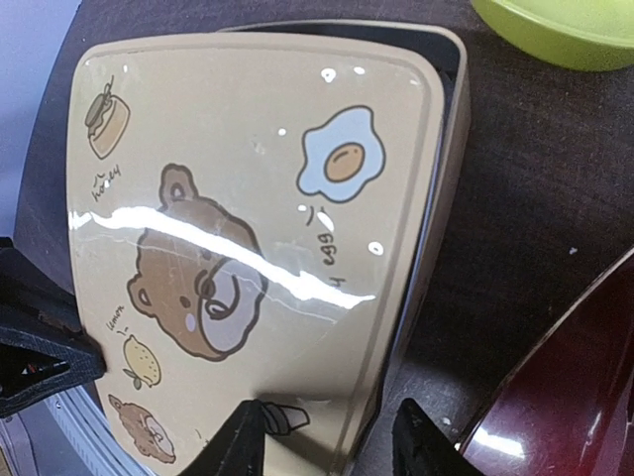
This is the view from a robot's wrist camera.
1. Would shoving the lime green bowl @ <542, 30> leftward bring it closer to the middle of the picture?
yes
2. To approach the lime green bowl @ <542, 30>, should a gripper at the image's centre head right or left in the picture?
right
